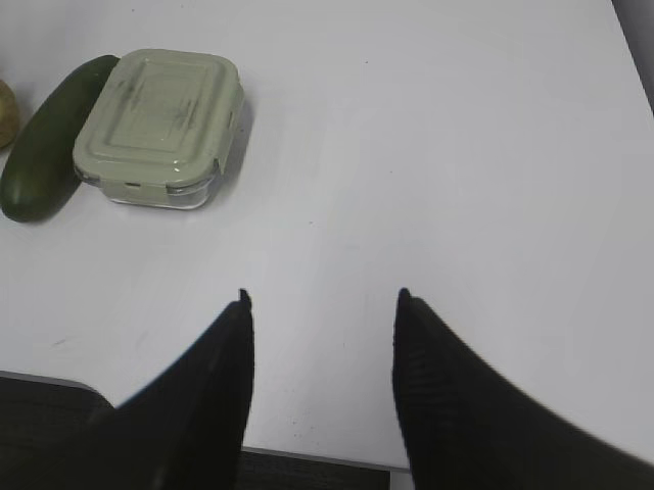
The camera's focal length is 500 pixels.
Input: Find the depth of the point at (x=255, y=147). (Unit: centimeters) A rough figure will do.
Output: Looks like 45 cm.
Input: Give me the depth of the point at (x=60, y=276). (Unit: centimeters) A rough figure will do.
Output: Around 37 cm.
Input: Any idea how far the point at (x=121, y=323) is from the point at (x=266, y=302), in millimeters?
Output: roughly 100 mm
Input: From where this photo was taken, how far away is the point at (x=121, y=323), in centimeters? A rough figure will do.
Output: Close to 35 cm.
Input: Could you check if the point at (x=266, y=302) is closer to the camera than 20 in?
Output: yes
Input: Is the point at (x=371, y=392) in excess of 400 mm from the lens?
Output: no
